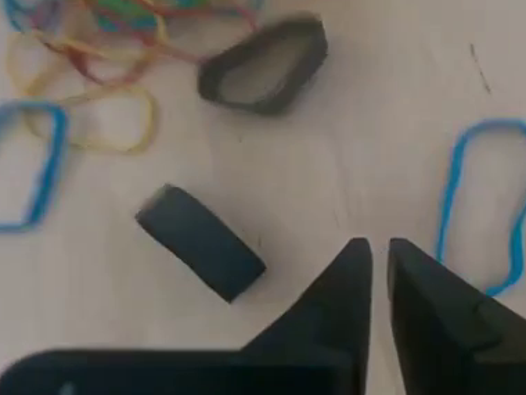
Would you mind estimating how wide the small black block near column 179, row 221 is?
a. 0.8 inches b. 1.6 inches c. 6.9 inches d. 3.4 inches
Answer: a. 0.8 inches
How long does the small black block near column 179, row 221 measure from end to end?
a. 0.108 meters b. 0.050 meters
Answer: b. 0.050 meters
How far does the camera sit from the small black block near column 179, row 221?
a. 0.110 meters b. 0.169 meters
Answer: b. 0.169 meters
